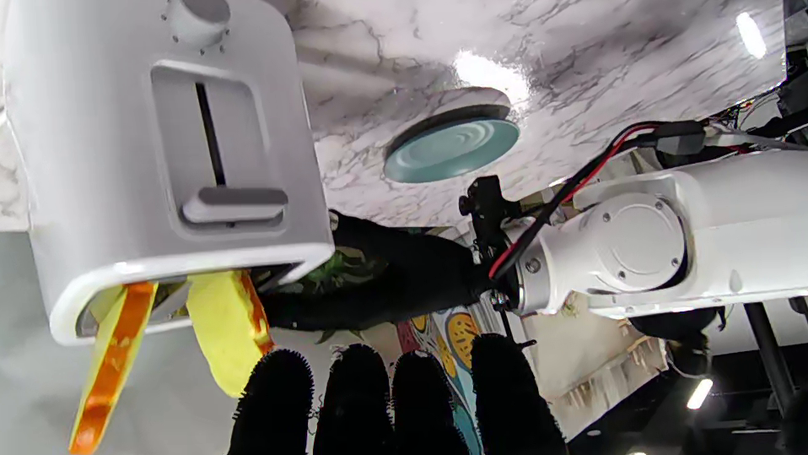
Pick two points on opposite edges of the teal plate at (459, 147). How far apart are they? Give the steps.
Actual size: about 18.0 cm
Opposite edges: (384, 172), (518, 129)
Size in the image = sqrt((518 - 384)^2 + (172 - 129)^2) = 141 px
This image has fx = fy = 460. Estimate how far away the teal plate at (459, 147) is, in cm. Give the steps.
Distance from the camera = focal length * actual size / size in the image = 460 * 18.0 / 141 = 58.7 cm
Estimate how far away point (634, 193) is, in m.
0.362
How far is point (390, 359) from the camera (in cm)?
117.1
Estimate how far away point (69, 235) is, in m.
0.202
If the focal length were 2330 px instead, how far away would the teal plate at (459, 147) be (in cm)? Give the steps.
Distance from the camera = focal length * actual size / size in the image = 2330 * 18.0 / 141 = 297.4 cm
